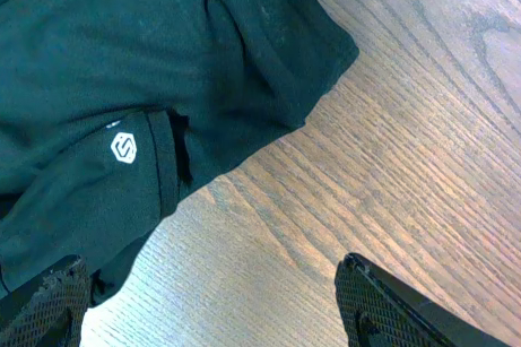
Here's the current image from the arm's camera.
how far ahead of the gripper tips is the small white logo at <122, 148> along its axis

0.135 metres

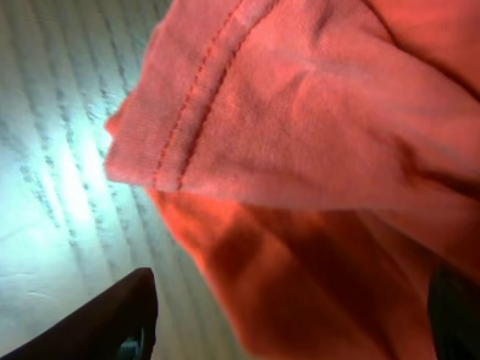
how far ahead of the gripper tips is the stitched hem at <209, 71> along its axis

0.054 metres

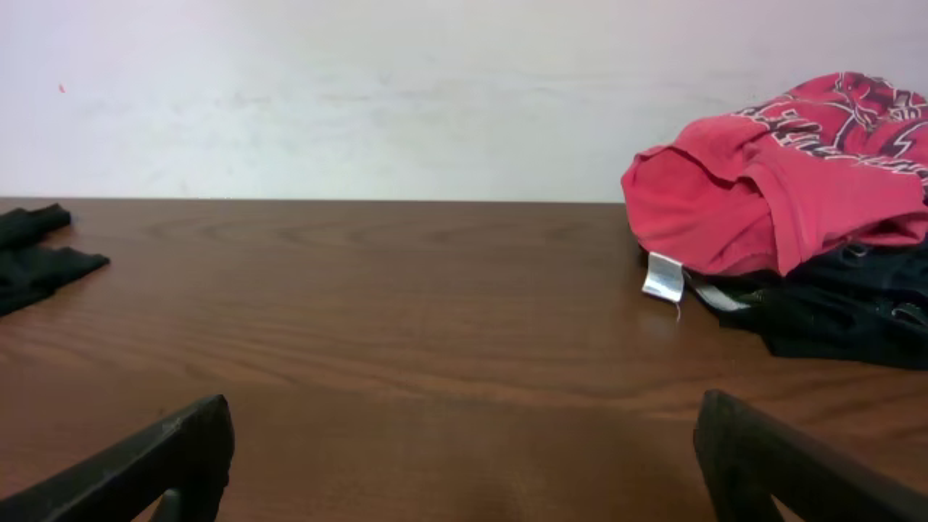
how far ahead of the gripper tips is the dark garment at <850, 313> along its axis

0.203 metres

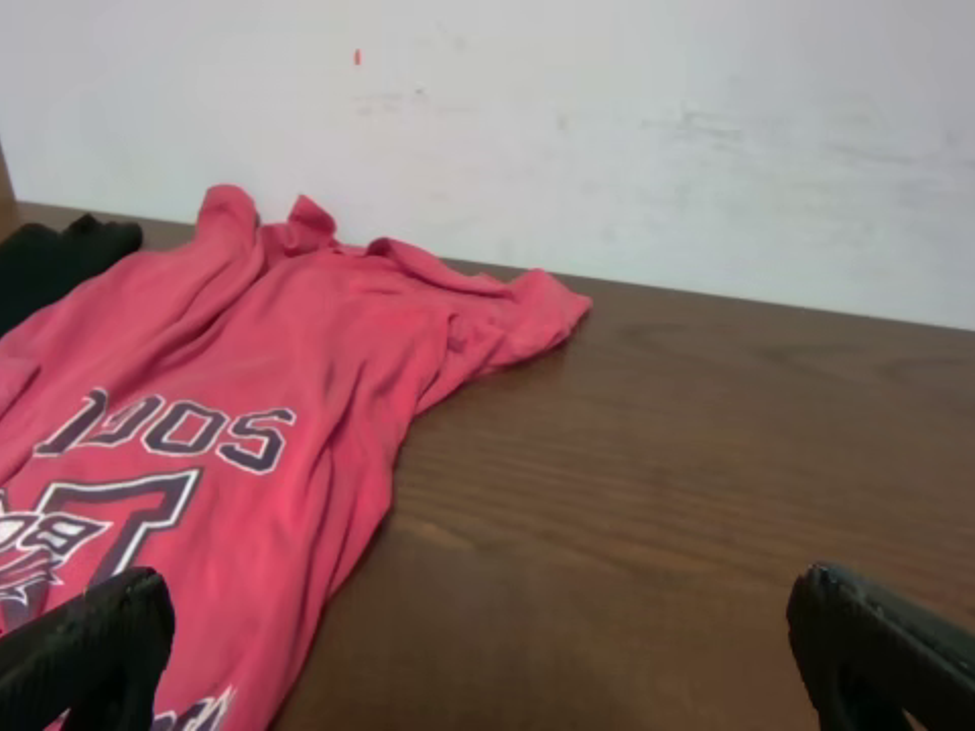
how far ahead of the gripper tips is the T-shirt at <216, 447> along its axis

0.194 metres

